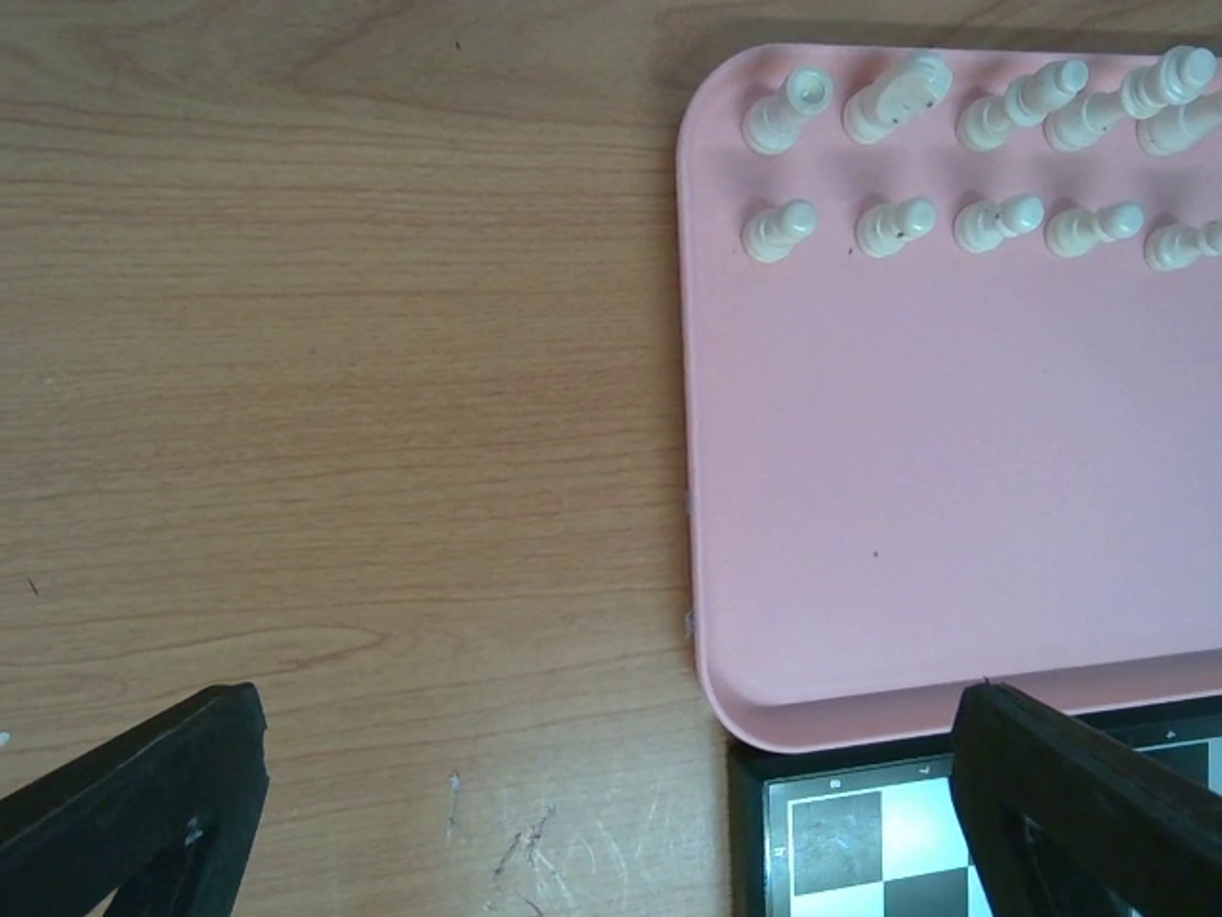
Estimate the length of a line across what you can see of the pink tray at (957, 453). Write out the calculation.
True size ≈ 21.9 cm
Edges: (949, 52), (949, 723)
Size in the image = 723 - 52 = 671 px
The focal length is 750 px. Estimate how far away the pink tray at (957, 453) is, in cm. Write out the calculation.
Distance from the camera = focal length * true size / size in the image = 750 * 21.9 / 671 = 24.5 cm
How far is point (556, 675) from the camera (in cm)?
23.9
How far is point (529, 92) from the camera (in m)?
0.224
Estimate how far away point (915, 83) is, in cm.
20.7
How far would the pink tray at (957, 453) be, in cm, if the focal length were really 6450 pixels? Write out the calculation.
Distance from the camera = focal length * true size / size in the image = 6450 * 21.9 / 671 = 210.5 cm
